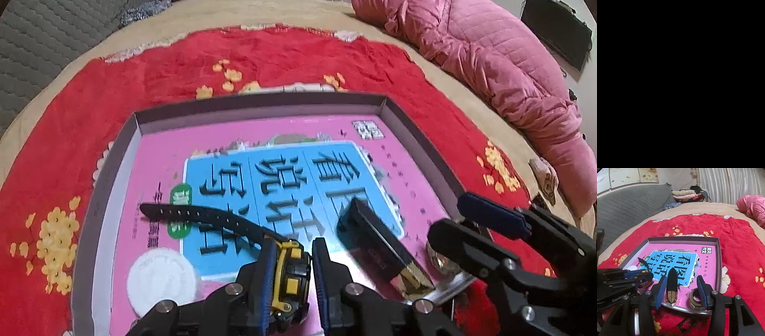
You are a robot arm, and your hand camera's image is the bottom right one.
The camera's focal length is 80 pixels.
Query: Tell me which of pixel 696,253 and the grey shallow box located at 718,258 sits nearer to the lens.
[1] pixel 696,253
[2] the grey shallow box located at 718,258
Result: 2
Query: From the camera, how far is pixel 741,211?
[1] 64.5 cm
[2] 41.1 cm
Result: 1
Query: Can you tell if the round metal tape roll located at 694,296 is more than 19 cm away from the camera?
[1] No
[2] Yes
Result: 1
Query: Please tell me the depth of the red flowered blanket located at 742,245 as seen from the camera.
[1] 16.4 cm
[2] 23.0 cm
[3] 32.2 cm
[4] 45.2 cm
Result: 2
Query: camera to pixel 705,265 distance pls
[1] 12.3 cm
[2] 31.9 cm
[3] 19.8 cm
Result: 3
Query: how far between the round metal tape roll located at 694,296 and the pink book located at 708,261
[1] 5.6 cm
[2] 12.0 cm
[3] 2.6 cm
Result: 2
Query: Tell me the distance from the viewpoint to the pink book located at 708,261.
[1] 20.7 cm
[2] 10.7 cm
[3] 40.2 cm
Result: 1
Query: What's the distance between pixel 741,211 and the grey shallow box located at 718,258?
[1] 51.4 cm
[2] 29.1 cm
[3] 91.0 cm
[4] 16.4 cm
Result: 3
